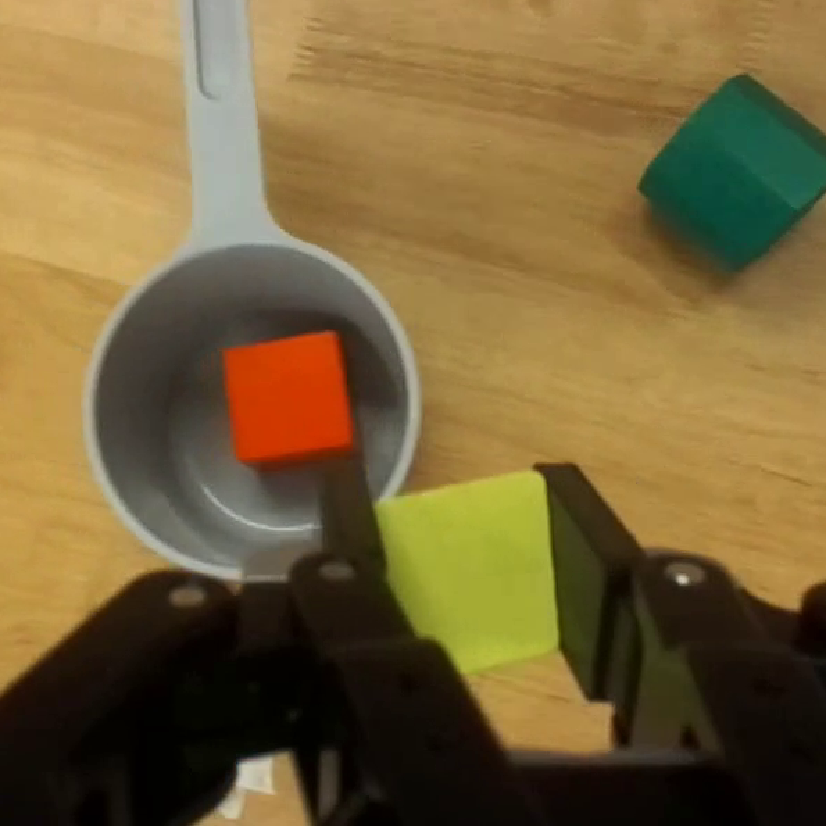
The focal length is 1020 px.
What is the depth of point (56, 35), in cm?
34.4
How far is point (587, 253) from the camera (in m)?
0.30
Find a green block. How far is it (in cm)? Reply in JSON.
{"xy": [748, 165], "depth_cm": 25.9}
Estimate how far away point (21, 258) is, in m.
0.34
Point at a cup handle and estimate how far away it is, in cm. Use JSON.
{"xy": [231, 207], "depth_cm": 26.1}
